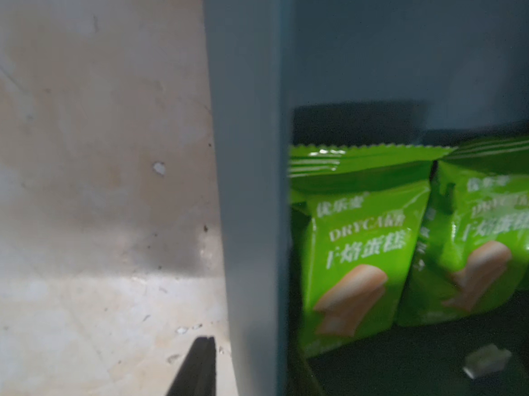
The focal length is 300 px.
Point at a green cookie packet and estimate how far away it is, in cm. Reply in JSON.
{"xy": [500, 179], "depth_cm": 9.1}
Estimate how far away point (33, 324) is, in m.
0.106
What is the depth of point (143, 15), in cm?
8.0
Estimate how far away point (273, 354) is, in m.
0.065
